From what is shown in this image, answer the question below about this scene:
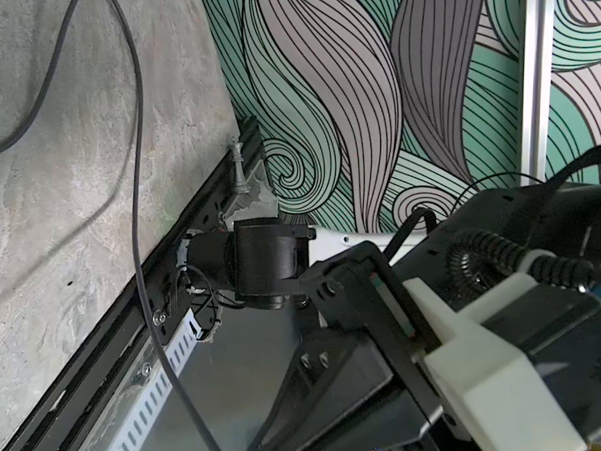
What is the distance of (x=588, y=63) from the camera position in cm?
62.2

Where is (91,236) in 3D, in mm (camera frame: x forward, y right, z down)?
(381, -189, 9)

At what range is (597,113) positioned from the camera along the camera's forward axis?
0.650 metres

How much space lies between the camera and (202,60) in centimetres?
58.7

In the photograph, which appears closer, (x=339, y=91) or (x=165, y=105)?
(x=165, y=105)

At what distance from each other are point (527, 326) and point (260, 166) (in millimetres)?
631

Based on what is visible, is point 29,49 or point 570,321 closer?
point 570,321

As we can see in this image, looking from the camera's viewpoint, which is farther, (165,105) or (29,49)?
(165,105)

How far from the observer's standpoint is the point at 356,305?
200 mm

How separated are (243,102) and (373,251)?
23.05 inches

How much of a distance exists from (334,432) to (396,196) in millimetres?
615

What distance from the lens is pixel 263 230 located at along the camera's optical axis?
1.488 feet

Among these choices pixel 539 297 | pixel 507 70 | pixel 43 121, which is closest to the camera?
pixel 539 297

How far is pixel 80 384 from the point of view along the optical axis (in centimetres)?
35.7

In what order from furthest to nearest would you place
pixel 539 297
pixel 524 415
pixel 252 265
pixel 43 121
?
pixel 252 265 → pixel 43 121 → pixel 539 297 → pixel 524 415

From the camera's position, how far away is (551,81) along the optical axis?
63.9cm

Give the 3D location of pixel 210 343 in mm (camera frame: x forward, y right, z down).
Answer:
(562, -118, 141)

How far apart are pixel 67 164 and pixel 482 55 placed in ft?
1.791

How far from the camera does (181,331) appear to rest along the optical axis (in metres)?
0.498

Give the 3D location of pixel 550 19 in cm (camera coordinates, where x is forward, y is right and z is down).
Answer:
(58.2, 29.0, -23.0)

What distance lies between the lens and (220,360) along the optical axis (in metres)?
0.585

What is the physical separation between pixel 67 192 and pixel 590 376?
359 millimetres

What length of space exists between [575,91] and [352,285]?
57.9 cm
